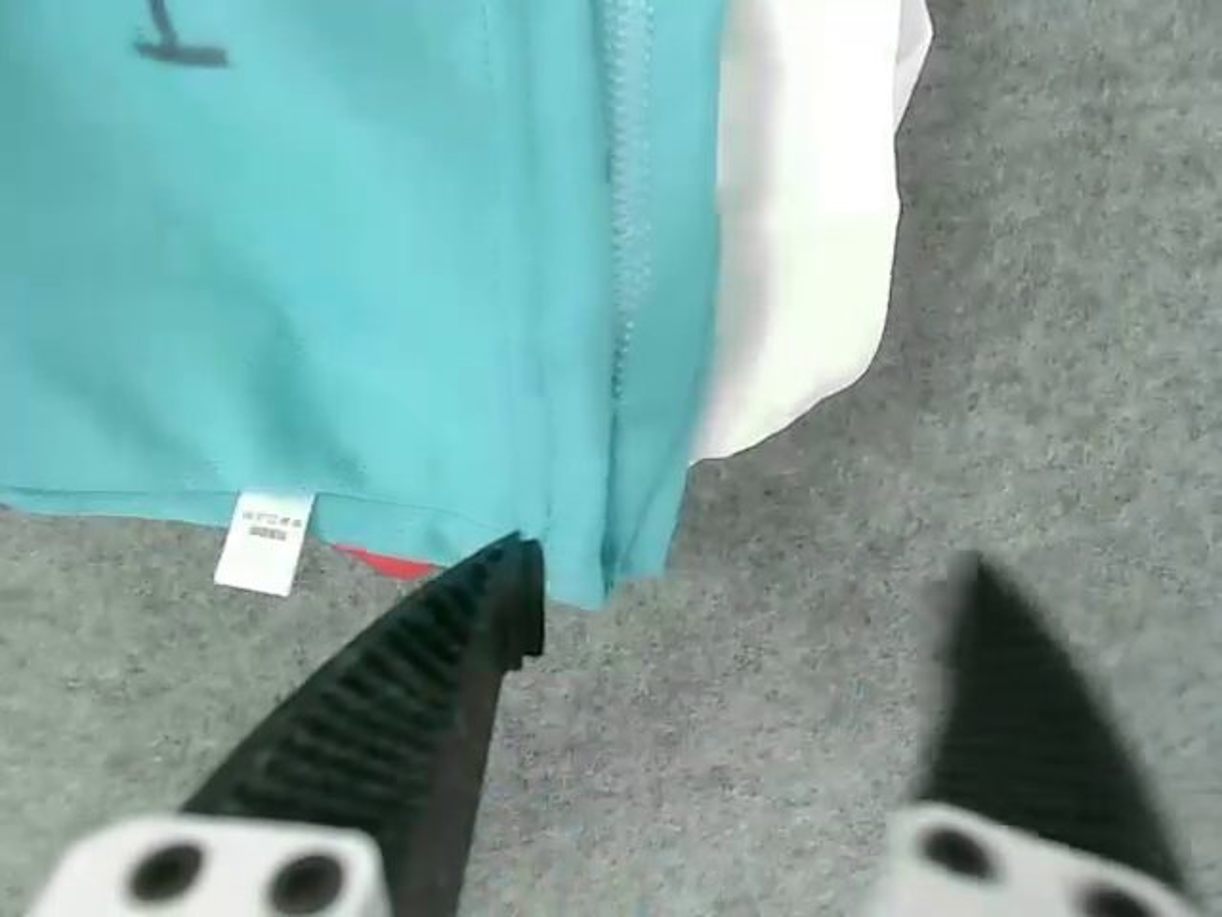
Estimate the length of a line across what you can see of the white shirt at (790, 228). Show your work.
Actual size: about 3.2 cm
Edges: (720, 224), (894, 235)
Apparent size = sqrt((894 - 720)^2 + (235 - 224)^2) = 174 px
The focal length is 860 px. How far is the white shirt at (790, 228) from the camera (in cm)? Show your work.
Depth = focal length * actual size / apparent size = 860 * 3.2 / 174 = 15.8 cm
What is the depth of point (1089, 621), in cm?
24.7
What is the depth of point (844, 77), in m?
0.15
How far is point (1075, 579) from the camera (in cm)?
24.3
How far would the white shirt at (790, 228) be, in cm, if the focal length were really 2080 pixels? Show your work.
Depth = focal length * actual size / apparent size = 2080 * 3.2 / 174 = 38.3 cm
